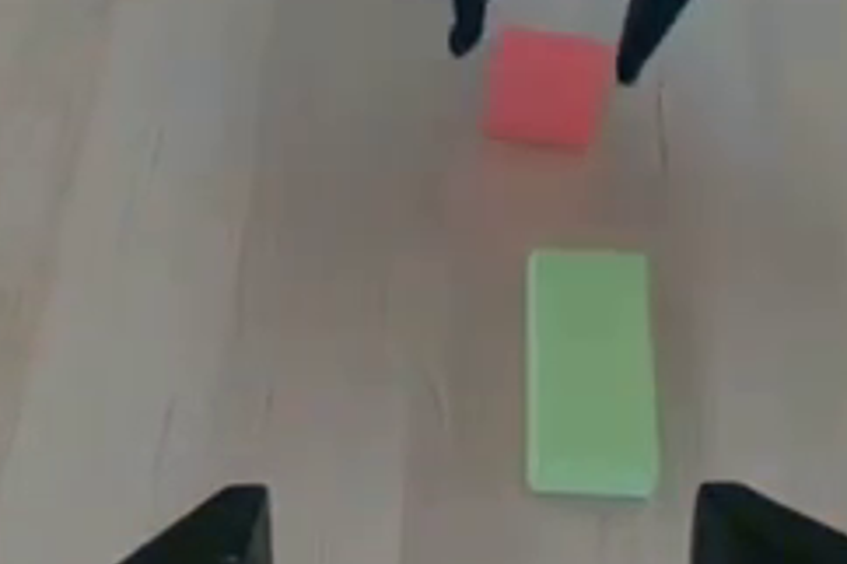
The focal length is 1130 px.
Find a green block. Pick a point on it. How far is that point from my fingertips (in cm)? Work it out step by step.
Where the fingertips would meet: pixel (504, 544), depth ≈ 10.9 cm
Green block: pixel (589, 394), depth ≈ 28.0 cm
Ahead = object depth − fingertip depth = 28.0 − 10.9 = 17.1 cm
Right of the fingertips ≈ 3.8 cm
Down from the fingertips ≈ -0.8 cm
Total distance = √(ahead² + right² + down²) = √(17.1² + 3.8² + (-0.8)²) = 17.5 cm
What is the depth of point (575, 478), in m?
0.27
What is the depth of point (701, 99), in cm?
33.0
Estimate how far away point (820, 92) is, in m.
0.33
